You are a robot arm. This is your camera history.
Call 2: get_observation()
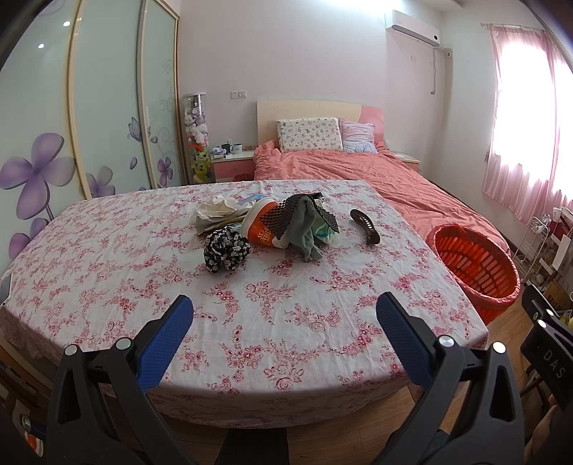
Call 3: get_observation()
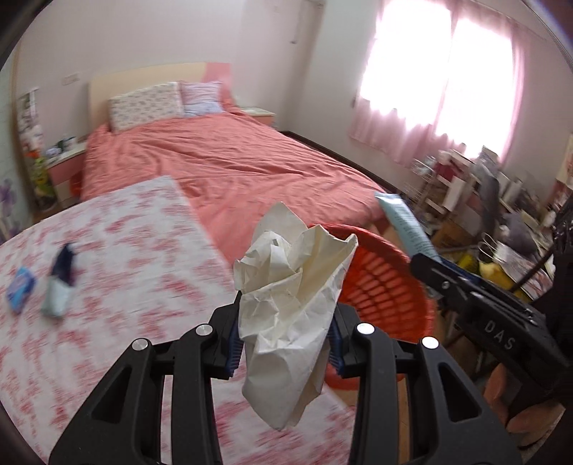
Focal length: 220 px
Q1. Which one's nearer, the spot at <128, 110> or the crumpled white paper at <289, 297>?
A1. the crumpled white paper at <289, 297>

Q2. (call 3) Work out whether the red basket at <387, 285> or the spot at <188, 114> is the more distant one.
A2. the spot at <188, 114>

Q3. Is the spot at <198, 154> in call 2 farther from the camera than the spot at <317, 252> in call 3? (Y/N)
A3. Y

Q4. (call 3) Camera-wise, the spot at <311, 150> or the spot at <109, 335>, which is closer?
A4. the spot at <109, 335>

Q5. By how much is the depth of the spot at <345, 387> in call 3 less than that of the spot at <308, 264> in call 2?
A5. 0.15 m

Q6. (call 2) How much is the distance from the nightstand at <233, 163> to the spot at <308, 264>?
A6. approximately 1.96 m

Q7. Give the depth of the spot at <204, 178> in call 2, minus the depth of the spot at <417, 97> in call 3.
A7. 0.69 m

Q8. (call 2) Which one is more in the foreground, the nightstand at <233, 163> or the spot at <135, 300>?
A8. the spot at <135, 300>

